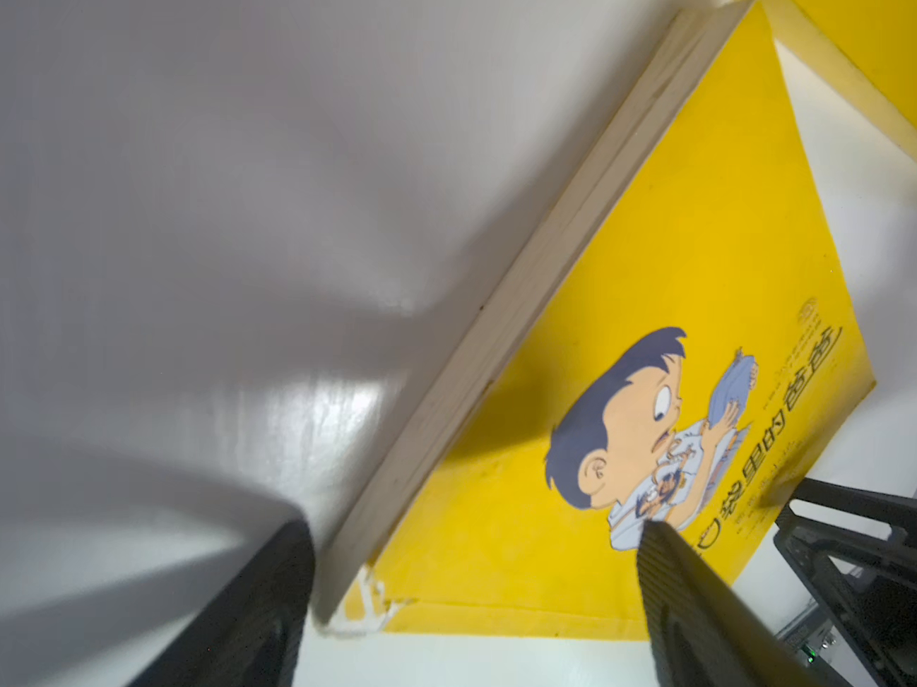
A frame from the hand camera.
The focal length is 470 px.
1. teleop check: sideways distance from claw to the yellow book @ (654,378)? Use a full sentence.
For the fingers to line up with the yellow book @ (654,378), the hand should shift 4.8cm right.
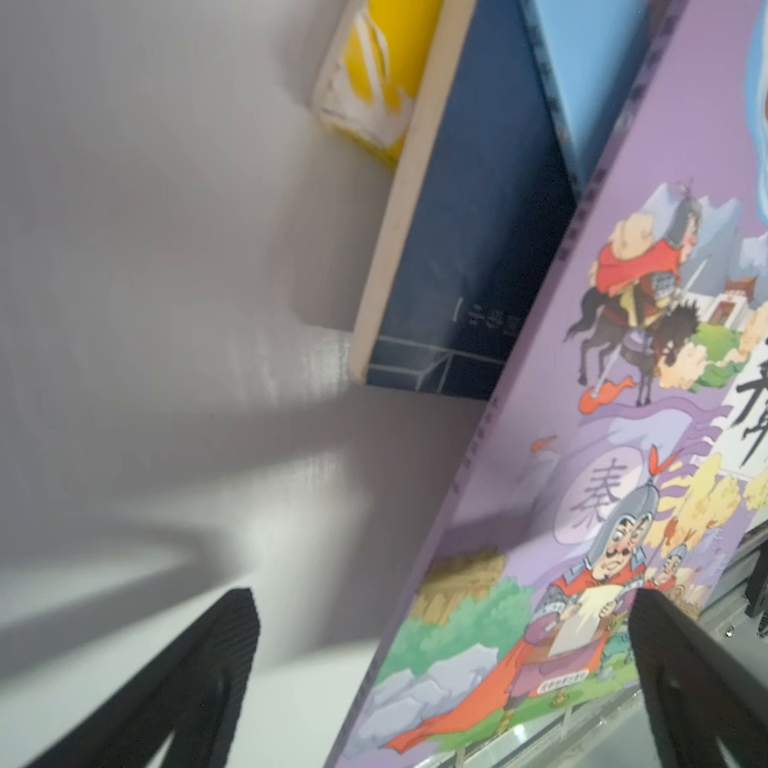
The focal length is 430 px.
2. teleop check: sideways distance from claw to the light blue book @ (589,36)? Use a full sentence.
For the fingers to line up with the light blue book @ (589,36), the hand should shift 2.6cm right.
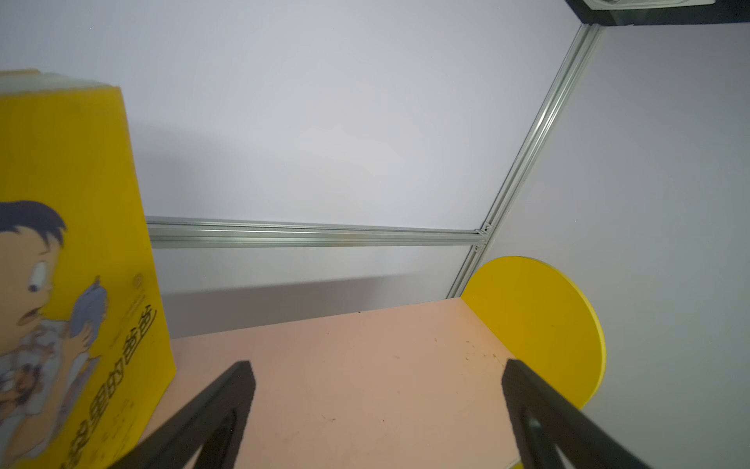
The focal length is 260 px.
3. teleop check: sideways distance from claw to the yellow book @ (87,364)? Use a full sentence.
For the fingers to line up with the yellow book @ (87,364), the hand should shift 14.1cm left.
